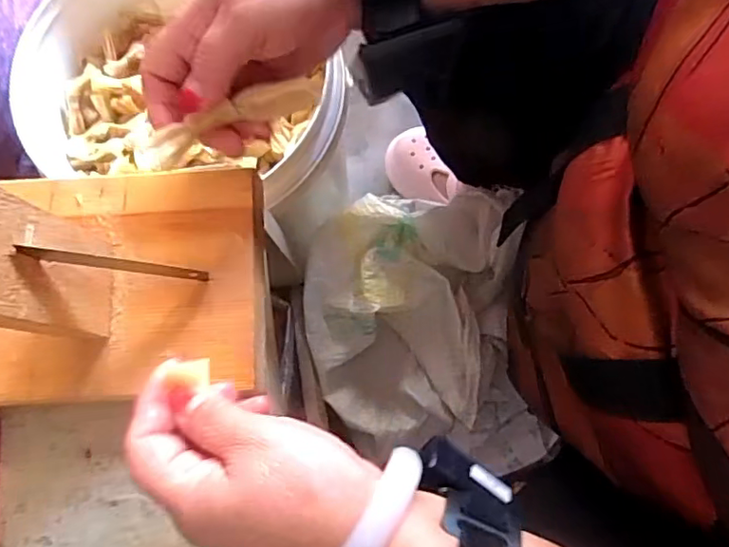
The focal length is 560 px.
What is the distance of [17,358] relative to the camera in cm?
34.5

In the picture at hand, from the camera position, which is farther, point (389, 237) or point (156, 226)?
point (389, 237)

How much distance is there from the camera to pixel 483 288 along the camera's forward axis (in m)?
0.57

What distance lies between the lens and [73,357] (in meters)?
0.34

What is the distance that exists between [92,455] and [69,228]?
0.465 feet

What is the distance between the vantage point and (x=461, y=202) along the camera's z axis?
0.56 meters

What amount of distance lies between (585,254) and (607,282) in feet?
0.07

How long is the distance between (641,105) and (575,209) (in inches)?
3.14

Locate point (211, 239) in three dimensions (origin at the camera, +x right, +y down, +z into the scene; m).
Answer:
(-0.093, -0.021, 0.350)

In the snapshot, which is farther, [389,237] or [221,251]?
[389,237]

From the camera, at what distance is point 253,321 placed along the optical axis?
34.0 cm

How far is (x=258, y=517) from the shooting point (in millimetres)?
223

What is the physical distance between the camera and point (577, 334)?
0.30 meters

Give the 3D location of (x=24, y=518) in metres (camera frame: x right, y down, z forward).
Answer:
(-0.202, 0.146, 0.350)

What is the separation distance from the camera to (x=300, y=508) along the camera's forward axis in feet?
0.73

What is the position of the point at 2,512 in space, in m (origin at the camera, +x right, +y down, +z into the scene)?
(-0.215, 0.143, 0.352)

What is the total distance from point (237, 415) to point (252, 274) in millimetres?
116

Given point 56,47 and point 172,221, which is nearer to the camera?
point 172,221

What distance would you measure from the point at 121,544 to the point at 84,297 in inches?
5.82

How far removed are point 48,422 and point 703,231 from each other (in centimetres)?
37.9

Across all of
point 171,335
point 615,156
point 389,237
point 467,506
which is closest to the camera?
point 467,506

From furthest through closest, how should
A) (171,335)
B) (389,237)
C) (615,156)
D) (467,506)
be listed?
(389,237), (171,335), (615,156), (467,506)

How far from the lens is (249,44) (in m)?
0.29
